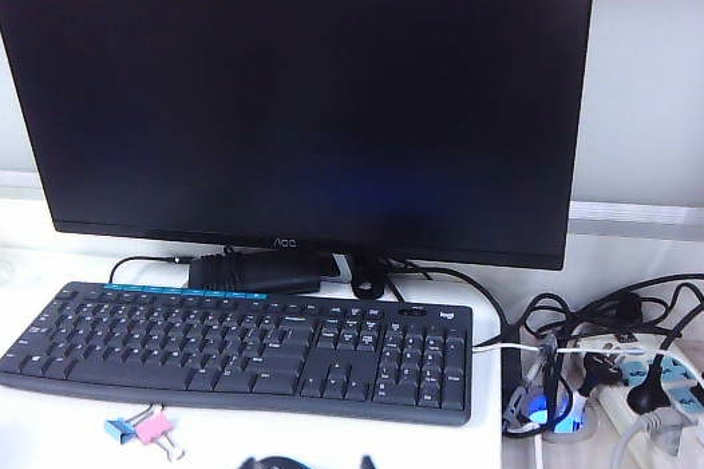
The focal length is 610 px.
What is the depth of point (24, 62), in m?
0.586
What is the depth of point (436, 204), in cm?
56.5
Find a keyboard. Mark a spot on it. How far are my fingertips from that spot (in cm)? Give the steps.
Where the fingertips would meet: pixel (313, 464), depth: about 9.6 cm
Keyboard: pixel (170, 346), depth: about 57.4 cm
Ahead = object depth - fingertip depth = 57.4 - 9.6 = 47.8 cm
Right of the fingertips: about -17.9 cm
Down from the fingertips: about 7.5 cm
Straight-line distance = sqrt(ahead^2 + right^2 + down^2) = sqrt(47.8^2 + (-17.9)^2 + 7.5^2) = 51.6 cm
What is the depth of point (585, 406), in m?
0.605
